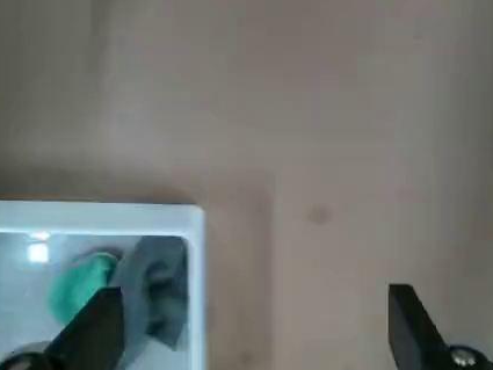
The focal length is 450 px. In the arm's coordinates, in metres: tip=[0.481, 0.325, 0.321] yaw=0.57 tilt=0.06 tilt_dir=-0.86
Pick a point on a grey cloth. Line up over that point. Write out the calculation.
Grey cloth: at (150, 274)
Spot straight below the gripper: (274, 129)
Offset right in the image ~ -0.129 m
Offset up in the image ~ -0.143 m
Image right, in the arm's axes = (cos(yaw), sin(yaw)) = (cos(0.57), sin(0.57)) = (0.842, 0.540)
Image up, in the arm's axes = (-sin(yaw), cos(yaw)) = (-0.540, 0.842)
Move = offset right * image right + offset up * image up = -0.129 * (0.842, 0.540) + (-0.143) * (-0.540, 0.842) = (-0.031, -0.190) m
New position = tip + move = (0.481, 0.325) + (-0.031, -0.190) = (0.450, 0.135) m
Distance to move = sqrt((-0.031)**2 + (-0.190)**2) = 0.193 m
Lined up already (within 0.02 m)? 0.193 >= 0.02, so no
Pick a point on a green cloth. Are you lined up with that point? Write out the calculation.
Green cloth: at (75, 285)
Spot straight below the gripper: (274, 129)
Offset right in the image ~ -0.212 m
Offset up in the image ~ -0.162 m
Image right, in the arm's axes = (cos(yaw), sin(yaw)) = (cos(0.57), sin(0.57)) = (0.842, 0.540)
Image up, in the arm's axes = (-sin(yaw), cos(yaw)) = (-0.540, 0.842)
Move = offset right * image right + offset up * image up = -0.212 * (0.842, 0.540) + (-0.162) * (-0.540, 0.842) = (-0.091, -0.251) m
New position = tip + move = (0.481, 0.325) + (-0.091, -0.251) = (0.390, 0.074) m
Distance to move = sqrt((-0.091)**2 + (-0.251)**2) = 0.267 m
Lined up (within 0.02 m)? 0.267 >= 0.02, so no
